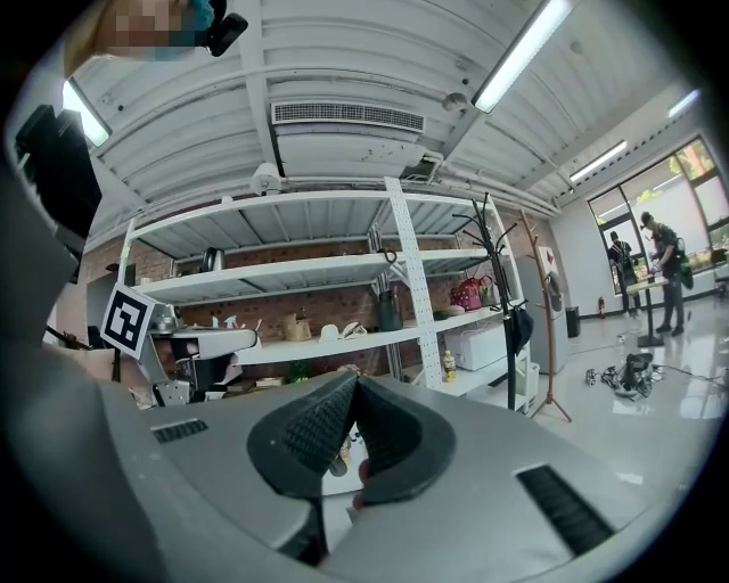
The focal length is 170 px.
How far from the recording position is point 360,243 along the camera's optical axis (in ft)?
5.222

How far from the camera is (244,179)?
134.1 cm

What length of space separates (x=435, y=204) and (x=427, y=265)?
1.584ft

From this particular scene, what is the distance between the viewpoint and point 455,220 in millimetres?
1431

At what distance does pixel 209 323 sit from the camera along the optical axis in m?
1.207

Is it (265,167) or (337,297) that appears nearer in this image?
(265,167)

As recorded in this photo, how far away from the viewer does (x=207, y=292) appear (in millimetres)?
912

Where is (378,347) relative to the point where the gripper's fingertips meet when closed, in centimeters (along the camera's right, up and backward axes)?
(15.9, -45.6, -137.1)

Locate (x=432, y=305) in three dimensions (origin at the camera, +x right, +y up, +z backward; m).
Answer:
(0.706, -0.152, -1.642)

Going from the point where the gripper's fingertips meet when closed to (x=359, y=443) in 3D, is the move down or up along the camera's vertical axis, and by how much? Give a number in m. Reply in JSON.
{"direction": "down", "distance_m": 0.881}

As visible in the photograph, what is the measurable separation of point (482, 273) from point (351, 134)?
2062 millimetres

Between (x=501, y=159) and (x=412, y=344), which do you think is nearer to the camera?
(x=412, y=344)

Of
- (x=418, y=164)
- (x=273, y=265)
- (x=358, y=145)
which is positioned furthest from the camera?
(x=418, y=164)

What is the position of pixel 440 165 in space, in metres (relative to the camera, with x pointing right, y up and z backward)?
(0.844, 1.343, -1.515)

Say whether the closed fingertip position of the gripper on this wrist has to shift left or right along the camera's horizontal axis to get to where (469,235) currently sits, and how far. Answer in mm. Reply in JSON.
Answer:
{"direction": "right", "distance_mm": 630}

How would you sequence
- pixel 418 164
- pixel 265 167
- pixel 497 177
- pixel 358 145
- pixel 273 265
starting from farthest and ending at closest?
1. pixel 497 177
2. pixel 418 164
3. pixel 358 145
4. pixel 265 167
5. pixel 273 265

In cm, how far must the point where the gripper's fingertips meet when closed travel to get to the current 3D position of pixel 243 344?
17.5

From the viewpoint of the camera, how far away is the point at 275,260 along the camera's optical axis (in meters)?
1.410

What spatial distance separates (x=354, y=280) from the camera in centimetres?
137.7

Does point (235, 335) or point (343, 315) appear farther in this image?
point (343, 315)

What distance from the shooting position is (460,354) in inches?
43.49

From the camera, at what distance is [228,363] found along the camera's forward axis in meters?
0.222

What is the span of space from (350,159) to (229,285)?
1.453 m

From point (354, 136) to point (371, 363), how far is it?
1958 mm

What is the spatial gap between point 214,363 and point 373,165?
73.89 inches

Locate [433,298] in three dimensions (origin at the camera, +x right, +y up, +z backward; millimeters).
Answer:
(722, -84, -1654)

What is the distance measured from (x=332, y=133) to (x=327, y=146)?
0.367 ft
